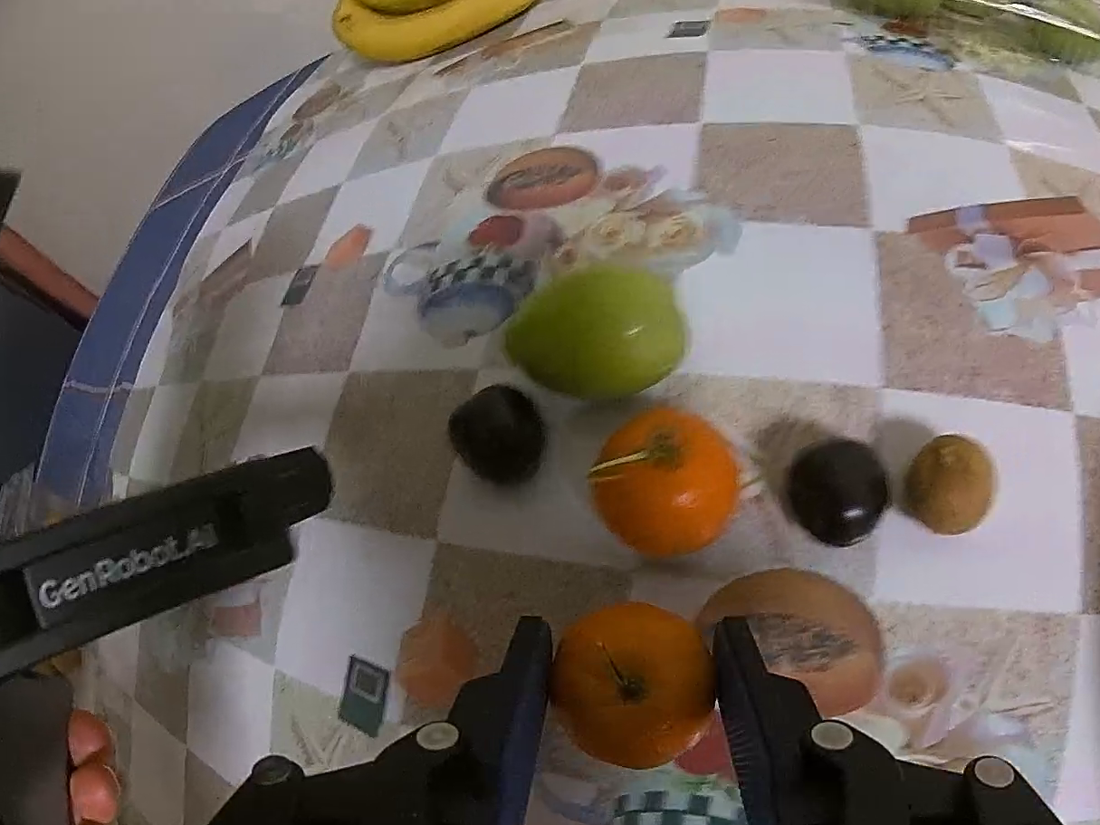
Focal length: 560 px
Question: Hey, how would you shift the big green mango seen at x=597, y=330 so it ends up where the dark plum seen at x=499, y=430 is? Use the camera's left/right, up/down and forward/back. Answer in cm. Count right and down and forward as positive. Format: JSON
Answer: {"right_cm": -3, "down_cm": 2, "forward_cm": 1}

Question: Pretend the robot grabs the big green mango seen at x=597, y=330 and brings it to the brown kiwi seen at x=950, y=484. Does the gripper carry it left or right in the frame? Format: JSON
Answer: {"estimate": "right"}

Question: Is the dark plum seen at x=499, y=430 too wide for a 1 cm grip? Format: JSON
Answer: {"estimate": true}

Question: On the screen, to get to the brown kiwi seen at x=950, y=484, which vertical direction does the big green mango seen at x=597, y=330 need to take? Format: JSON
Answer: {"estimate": "down"}

